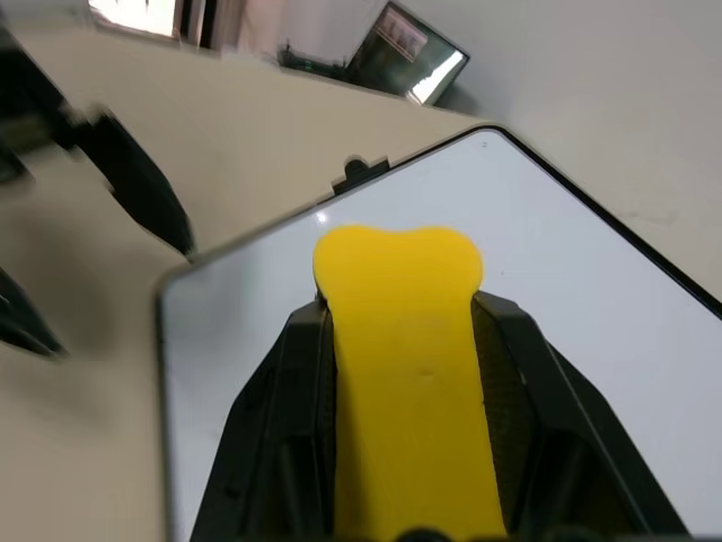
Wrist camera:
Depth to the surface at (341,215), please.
Looks like 22.4 cm.
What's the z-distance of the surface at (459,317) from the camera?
Around 9.6 cm.
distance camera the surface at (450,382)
About 8.9 cm from the camera.
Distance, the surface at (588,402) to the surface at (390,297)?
The distance is about 4.3 cm.
